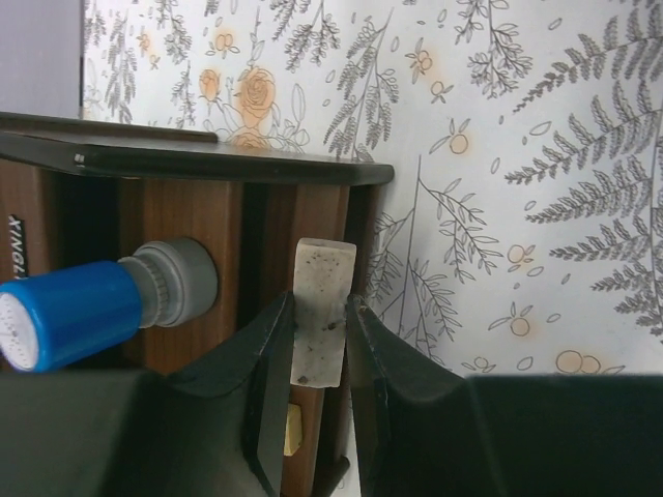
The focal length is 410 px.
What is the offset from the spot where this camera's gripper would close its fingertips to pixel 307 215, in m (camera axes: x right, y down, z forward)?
(-0.006, -0.034, 0.031)

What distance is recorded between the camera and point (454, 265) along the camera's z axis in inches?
7.71

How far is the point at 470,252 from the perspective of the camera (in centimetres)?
19.1

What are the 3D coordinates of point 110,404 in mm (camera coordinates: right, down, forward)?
(-17, 12, 32)

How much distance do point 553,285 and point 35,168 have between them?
0.21m

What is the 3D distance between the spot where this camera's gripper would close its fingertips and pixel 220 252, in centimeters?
4.2

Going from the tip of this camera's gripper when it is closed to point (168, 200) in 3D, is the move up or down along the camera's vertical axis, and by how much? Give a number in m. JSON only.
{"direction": "up", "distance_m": 0.039}

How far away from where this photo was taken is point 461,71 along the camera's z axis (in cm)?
17.9

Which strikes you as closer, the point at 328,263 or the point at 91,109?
the point at 328,263

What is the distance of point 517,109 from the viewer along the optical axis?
171 mm

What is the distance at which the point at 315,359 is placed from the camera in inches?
5.90

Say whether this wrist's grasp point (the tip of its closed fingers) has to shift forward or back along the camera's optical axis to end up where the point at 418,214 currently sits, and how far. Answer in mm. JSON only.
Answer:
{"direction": "forward", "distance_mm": 51}

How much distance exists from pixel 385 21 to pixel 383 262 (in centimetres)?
11.8

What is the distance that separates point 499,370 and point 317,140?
0.15 metres

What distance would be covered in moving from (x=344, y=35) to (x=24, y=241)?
17.0 cm

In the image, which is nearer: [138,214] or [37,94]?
[138,214]

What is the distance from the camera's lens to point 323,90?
0.22 meters

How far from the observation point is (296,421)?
0.20m

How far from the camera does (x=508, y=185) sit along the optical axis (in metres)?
0.18

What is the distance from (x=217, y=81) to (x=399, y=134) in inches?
4.98

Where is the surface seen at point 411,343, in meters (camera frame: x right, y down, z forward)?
(0.047, 0.048, 0.214)

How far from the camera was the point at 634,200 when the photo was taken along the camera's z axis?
6.12 inches

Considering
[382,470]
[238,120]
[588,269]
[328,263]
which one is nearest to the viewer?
[382,470]

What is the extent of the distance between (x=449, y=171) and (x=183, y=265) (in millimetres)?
125

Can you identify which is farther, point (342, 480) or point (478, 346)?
point (342, 480)

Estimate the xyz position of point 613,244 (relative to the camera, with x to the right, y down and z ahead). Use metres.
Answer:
(0.117, -0.003, 0.161)

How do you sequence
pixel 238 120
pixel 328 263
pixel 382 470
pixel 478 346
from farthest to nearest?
pixel 238 120
pixel 478 346
pixel 328 263
pixel 382 470
